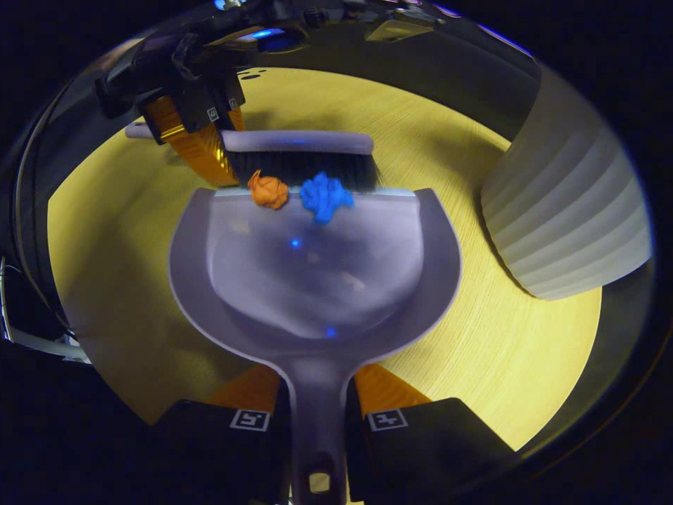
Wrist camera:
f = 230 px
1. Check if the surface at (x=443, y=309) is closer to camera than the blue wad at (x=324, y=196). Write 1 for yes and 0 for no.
1
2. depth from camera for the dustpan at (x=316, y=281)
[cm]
About 16.0 cm
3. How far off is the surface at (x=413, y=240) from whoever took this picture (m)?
About 0.172 m
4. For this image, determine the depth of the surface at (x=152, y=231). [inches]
About 7.4 in
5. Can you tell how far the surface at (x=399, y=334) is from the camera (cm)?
About 12.3 cm
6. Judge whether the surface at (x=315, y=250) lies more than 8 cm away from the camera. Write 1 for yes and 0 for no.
1
